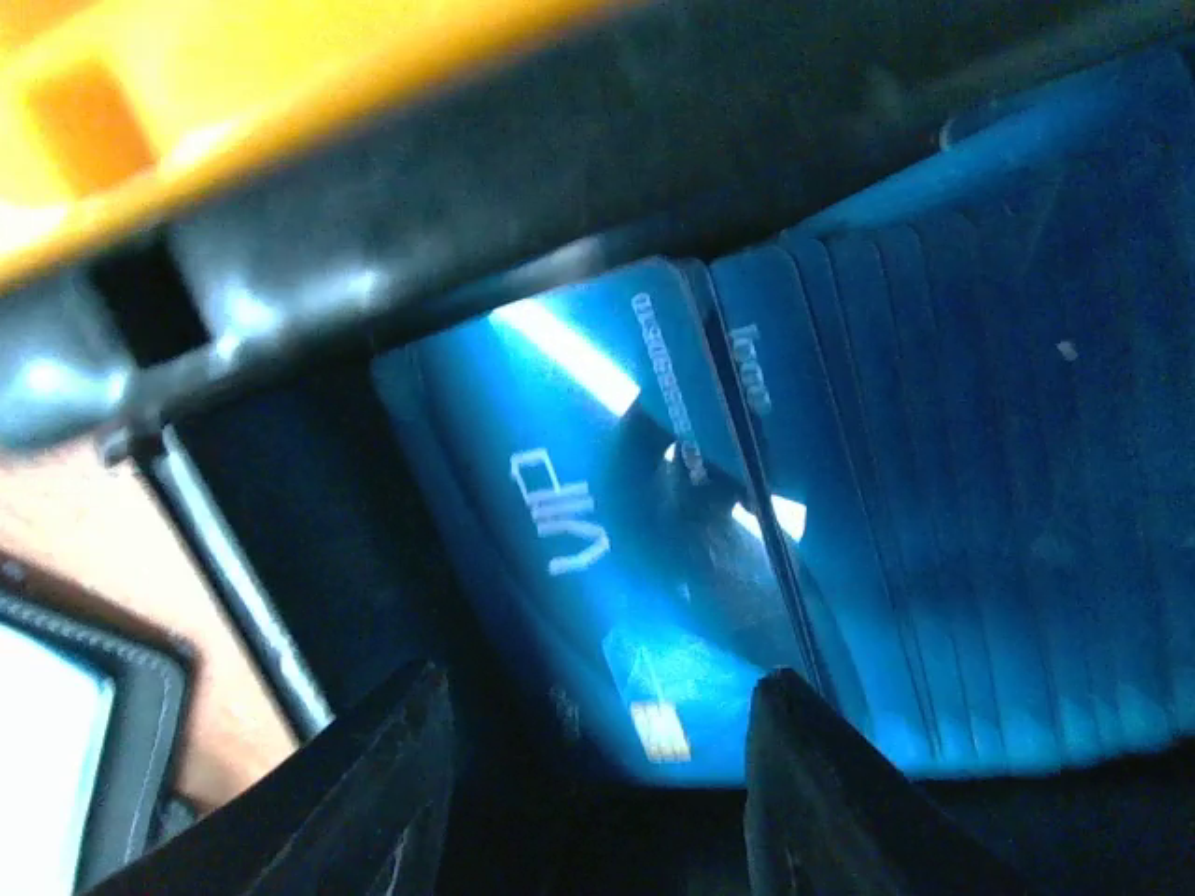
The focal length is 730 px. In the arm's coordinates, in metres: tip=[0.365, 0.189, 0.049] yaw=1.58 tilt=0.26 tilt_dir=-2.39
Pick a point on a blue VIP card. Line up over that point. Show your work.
Blue VIP card: pixel (760, 294)
Spot straight below the gripper: (631, 615)
Offset right in the picture: about 0.018 m
Offset up in the picture: about 0.049 m
Picture right, in the arm's axes = (cos(yaw), sin(yaw)) = (cos(1.58), sin(1.58)) = (-0.009, 1.000)
Picture up, in the arm's axes = (-sin(yaw), cos(yaw)) = (-1.000, -0.009)
Move = offset right * picture right + offset up * picture up = 0.018 * (-0.009, 1.000) + 0.049 * (-1.000, -0.009) = (-0.049, 0.018) m
Goal = tip + move = (0.365, 0.189) + (-0.049, 0.018) = (0.316, 0.207) m
Distance to move = sqrt((-0.049)^2 + 0.018^2) = 0.052 m
Lined up before the move (within 0.02 m)? 0.052 >= 0.02, so no
